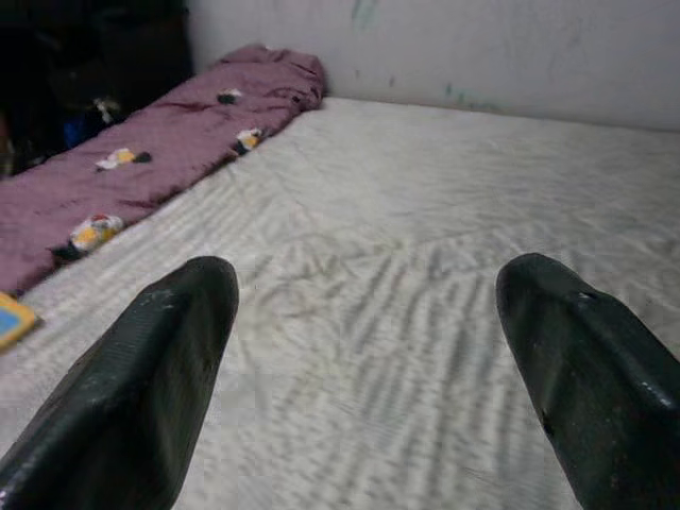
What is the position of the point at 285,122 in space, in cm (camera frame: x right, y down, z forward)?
(-16.3, -37.7, 123.1)

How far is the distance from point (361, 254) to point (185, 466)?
2.103 ft

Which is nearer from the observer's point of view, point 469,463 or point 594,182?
point 469,463

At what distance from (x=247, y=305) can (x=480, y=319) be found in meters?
0.33

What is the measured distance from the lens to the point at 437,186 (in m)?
0.91

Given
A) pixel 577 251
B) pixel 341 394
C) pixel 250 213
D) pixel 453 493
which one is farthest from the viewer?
pixel 250 213

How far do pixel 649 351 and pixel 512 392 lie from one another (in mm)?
474

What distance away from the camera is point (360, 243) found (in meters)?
0.74

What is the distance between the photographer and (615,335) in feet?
0.22

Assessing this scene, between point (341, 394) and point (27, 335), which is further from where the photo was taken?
point (27, 335)

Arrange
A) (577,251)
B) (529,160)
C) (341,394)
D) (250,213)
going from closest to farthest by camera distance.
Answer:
(341,394) → (577,251) → (250,213) → (529,160)

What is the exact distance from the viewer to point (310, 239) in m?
0.76

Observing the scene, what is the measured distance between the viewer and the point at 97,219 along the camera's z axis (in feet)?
2.60

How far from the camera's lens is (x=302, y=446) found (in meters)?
0.44

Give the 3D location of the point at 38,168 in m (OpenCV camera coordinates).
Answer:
(-0.730, -0.207, 1.031)

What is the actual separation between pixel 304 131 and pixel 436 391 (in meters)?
0.89

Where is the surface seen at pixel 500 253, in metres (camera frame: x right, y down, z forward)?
(0.261, -0.001, 0.706)

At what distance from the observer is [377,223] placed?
79.0 cm

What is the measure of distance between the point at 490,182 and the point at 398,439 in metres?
0.64

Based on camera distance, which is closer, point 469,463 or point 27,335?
point 469,463

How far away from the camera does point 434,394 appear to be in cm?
48.8

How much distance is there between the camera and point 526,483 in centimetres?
40.6

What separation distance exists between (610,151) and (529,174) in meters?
0.26
